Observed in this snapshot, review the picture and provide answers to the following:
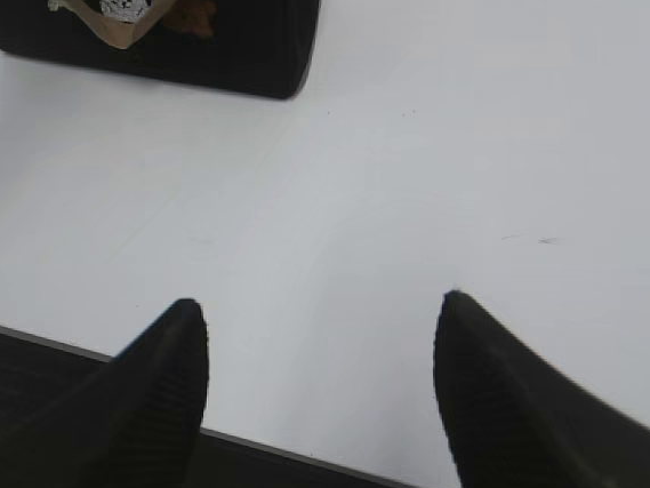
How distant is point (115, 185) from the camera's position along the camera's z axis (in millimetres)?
395

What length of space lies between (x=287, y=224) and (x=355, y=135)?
0.327ft

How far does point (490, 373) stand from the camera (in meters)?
0.090

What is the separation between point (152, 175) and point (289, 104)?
0.404 feet

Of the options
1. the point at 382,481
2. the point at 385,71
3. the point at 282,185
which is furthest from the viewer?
the point at 385,71

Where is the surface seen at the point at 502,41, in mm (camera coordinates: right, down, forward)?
(161, -184, 506)

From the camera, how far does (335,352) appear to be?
337mm

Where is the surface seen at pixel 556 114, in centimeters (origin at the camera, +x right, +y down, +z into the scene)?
(19.1, -10.6, 45.9)

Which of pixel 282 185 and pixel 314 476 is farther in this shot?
pixel 282 185

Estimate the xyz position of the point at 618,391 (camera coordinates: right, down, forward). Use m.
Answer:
(0.173, 0.087, 0.334)

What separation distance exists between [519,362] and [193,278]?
29.2 cm

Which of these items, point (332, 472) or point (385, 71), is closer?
point (332, 472)

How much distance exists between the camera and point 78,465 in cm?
6.6

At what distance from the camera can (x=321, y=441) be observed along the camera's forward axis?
30.9 cm

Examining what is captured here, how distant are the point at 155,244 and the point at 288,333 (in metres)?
0.108

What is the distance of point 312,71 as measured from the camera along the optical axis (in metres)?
0.470

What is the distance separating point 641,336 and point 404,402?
0.159 meters

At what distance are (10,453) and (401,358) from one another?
284mm

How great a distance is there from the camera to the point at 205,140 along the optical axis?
1.385 ft

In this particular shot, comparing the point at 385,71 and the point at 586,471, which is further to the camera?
the point at 385,71

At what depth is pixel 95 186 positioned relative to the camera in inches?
15.48

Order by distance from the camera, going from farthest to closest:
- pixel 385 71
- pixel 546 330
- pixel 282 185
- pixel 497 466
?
pixel 385 71, pixel 282 185, pixel 546 330, pixel 497 466

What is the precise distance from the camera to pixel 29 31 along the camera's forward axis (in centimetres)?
43.9
